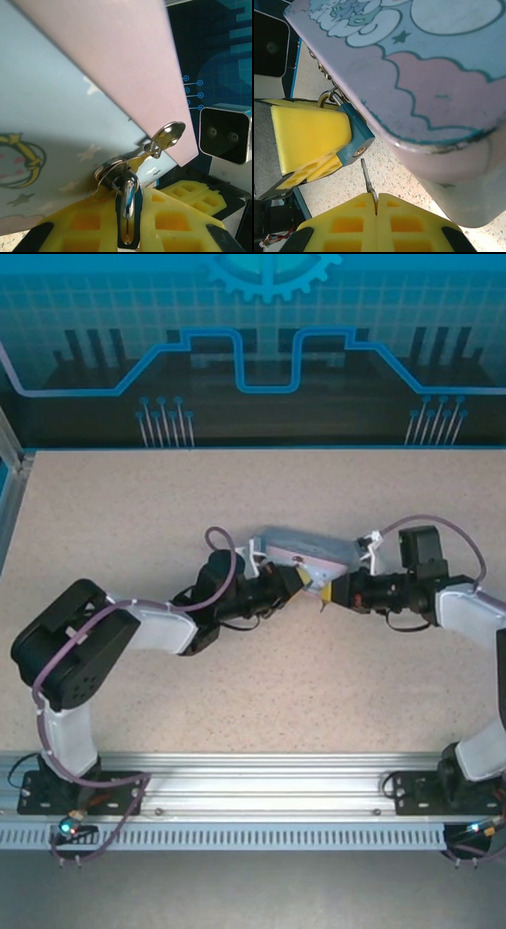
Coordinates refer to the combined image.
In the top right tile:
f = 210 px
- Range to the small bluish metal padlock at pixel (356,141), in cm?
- 10.0 centimeters
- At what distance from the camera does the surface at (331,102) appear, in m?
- 0.115 meters
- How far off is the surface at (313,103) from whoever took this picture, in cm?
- 13.8 centimeters
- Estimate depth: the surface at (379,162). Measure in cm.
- 26.4 centimeters
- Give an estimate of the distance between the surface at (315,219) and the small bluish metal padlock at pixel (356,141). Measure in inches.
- 1.6 inches
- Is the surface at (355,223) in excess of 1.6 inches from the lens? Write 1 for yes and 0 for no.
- 1
